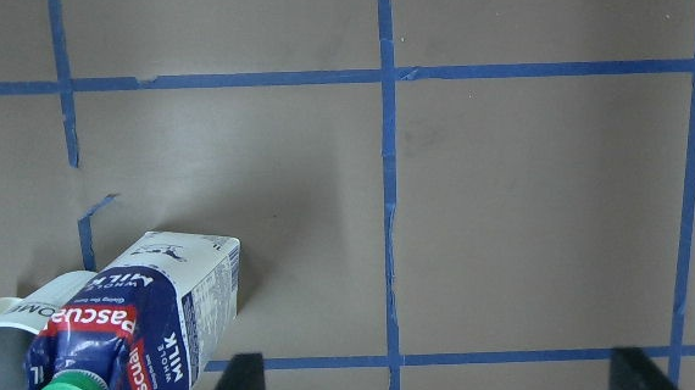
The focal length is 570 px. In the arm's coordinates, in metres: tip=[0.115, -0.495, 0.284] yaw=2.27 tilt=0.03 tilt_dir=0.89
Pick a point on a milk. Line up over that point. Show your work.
Milk: at (134, 335)
Where the gripper would land: (405, 182)
Error right in the image ~ -0.148 m
Error up in the image ~ -0.052 m
Image right, in the arm's axes = (cos(yaw), sin(yaw)) = (cos(2.27), sin(2.27)) = (-0.644, 0.765)
Image up, in the arm's axes = (-sin(yaw), cos(yaw)) = (-0.765, -0.644)
Move = error right * image right + error up * image up = -0.148 * (-0.644, 0.765) + (-0.052) * (-0.765, -0.644) = (0.135, -0.080) m
Target = tip + move = (0.115, -0.495) + (0.135, -0.080) = (0.250, -0.575) m
Distance to move = sqrt(0.135**2 + (-0.080)**2) = 0.157 m
Lined up before the move (within 0.02 m)? 0.157 >= 0.02, so no
